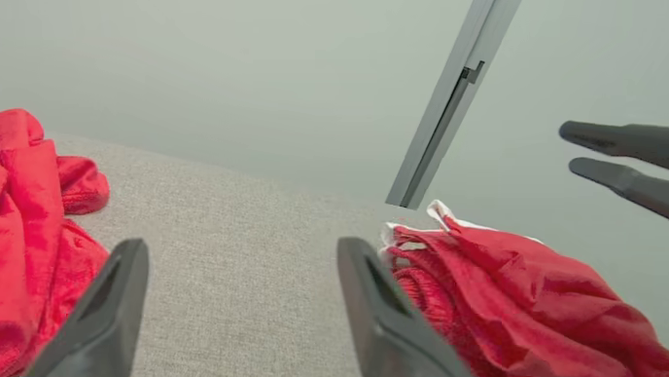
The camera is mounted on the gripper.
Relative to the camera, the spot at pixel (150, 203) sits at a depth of 34 centimetres.
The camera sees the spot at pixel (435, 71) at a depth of 76 centimetres.
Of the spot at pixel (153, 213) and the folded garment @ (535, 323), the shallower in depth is the folded garment @ (535, 323).
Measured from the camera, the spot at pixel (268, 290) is 29 centimetres away.
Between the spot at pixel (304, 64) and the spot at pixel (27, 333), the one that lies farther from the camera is the spot at pixel (304, 64).
